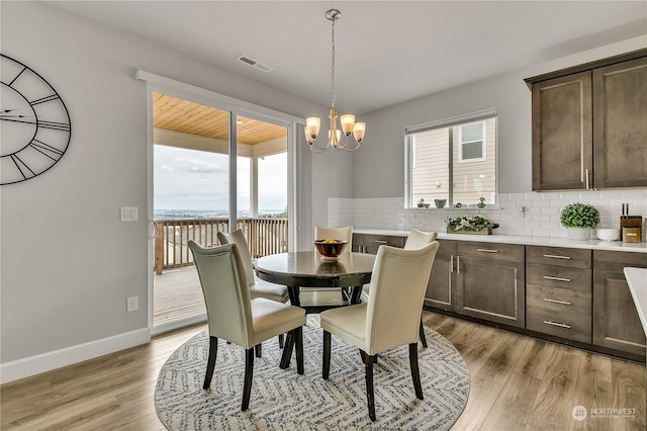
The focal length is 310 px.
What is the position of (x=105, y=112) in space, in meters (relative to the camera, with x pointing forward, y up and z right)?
(2.62, 0.86, -1.83)

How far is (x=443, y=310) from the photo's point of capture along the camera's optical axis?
349 centimetres

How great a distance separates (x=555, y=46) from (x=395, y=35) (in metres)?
1.56

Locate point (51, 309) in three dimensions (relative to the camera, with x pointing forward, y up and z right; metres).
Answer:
(2.37, -0.71, -2.06)

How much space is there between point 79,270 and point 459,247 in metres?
3.51

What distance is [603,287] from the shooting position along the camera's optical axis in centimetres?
253

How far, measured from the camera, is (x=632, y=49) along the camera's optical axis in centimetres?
283

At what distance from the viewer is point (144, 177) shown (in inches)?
112

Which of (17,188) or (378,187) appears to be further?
(378,187)

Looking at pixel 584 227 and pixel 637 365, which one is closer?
pixel 637 365

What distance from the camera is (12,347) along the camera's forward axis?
7.27 feet

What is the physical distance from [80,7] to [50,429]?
286 centimetres

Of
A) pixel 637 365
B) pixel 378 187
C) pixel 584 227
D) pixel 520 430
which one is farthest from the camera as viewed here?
pixel 378 187

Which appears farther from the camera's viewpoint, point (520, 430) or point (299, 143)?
point (299, 143)

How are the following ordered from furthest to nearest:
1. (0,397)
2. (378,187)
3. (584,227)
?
1. (378,187)
2. (584,227)
3. (0,397)

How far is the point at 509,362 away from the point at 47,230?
12.0ft

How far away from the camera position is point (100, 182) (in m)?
2.60

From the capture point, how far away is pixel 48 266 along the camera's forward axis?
2.36 meters

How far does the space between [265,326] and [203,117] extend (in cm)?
245

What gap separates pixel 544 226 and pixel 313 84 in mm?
3039

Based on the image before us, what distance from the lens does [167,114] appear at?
311 centimetres

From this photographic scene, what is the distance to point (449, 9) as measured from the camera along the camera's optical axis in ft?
7.88

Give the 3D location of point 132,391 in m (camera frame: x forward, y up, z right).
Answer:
(2.05, -1.15, -1.25)
